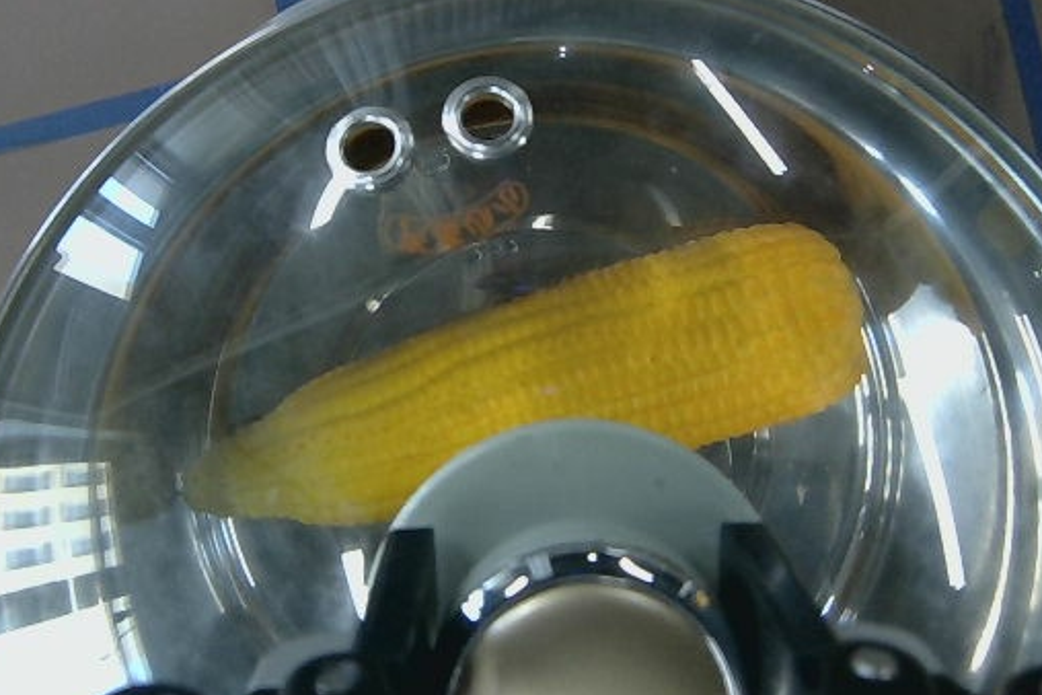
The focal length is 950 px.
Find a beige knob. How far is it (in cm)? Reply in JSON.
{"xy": [594, 673], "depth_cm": 12.4}
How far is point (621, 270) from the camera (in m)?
0.235
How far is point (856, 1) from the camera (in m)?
0.320
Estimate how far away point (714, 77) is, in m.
0.205
